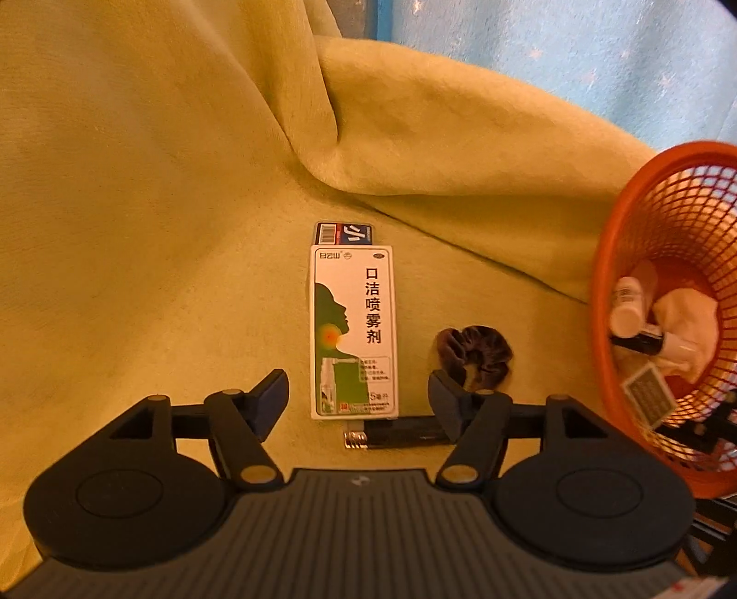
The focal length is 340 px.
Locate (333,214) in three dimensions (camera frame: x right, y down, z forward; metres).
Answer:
(-0.032, -0.098, 0.356)

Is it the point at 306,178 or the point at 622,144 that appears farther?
the point at 306,178

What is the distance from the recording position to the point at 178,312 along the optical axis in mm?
259

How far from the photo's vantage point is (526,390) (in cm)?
26.0

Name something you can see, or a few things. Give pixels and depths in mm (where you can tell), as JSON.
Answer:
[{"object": "dark purple velvet scrunchie", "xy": [479, 355], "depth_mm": 241}, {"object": "small blue-and-white packet", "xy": [344, 233], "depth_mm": 298}, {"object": "dark tube", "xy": [640, 343], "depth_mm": 204}, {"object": "black lighter", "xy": [396, 437], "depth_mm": 223}, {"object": "crumpled white cloth", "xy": [687, 332]}, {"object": "yellow blanket", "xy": [138, 208], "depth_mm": 204}]

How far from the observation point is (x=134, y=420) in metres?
0.078

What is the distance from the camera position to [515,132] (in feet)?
0.737

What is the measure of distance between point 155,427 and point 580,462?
4.08 inches

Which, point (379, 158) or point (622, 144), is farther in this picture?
point (379, 158)

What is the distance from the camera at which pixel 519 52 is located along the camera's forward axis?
0.849 ft

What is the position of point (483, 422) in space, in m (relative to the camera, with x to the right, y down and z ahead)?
(0.032, 0.031, 0.086)

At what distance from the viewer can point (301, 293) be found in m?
0.295

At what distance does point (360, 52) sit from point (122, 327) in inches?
11.77

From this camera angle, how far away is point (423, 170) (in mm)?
288

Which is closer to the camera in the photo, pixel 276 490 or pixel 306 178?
pixel 276 490

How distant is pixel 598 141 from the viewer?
0.644 ft

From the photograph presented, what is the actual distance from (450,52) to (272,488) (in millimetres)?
401

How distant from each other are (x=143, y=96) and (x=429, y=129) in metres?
0.224
